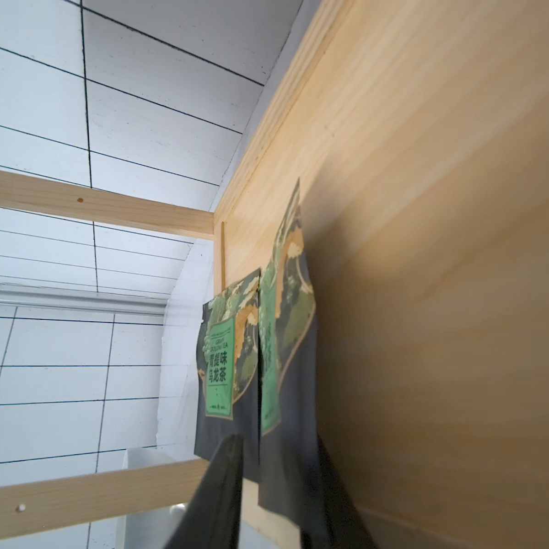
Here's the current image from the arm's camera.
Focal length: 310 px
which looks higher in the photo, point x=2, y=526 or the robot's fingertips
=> the robot's fingertips
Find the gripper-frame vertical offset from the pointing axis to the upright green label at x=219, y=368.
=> down by 3.1 cm
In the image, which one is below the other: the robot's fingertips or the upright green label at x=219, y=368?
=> the robot's fingertips
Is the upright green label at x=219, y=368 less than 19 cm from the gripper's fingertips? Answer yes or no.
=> yes
